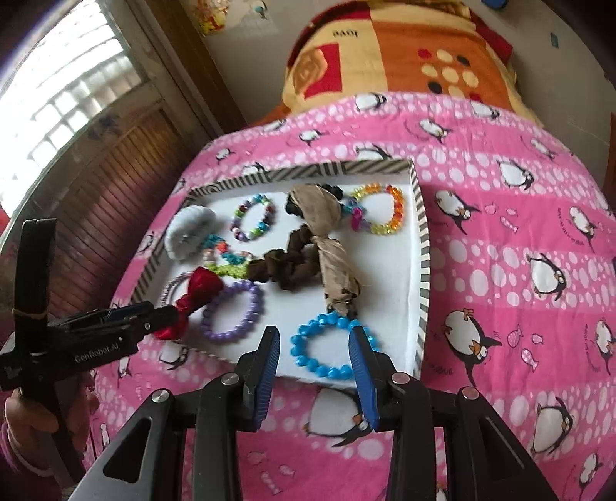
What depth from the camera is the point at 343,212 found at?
24.6cm

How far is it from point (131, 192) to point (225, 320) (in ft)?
1.57

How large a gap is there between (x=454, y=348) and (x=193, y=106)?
2.671ft

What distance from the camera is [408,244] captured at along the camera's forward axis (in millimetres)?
207

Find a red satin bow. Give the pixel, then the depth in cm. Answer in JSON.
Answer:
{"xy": [196, 296], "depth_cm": 21.9}

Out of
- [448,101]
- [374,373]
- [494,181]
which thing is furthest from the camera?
[448,101]

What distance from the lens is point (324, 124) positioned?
336 mm

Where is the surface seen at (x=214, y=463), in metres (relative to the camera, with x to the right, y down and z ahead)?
(-0.024, 0.047, 0.041)

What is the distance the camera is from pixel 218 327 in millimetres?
223

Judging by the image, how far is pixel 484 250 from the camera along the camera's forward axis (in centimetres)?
17.9

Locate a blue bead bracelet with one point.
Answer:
(327, 351)

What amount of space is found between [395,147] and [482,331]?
243 millimetres

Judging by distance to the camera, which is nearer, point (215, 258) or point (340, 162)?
point (340, 162)

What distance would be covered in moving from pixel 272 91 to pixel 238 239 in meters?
0.60

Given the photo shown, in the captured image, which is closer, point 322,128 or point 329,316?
point 329,316

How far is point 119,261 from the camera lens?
43.0 centimetres

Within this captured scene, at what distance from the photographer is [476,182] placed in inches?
8.33

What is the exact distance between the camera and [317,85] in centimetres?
35.2

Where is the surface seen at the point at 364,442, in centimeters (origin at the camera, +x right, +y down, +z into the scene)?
(3.8, 12.2, 13.6)

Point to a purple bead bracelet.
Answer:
[235,312]
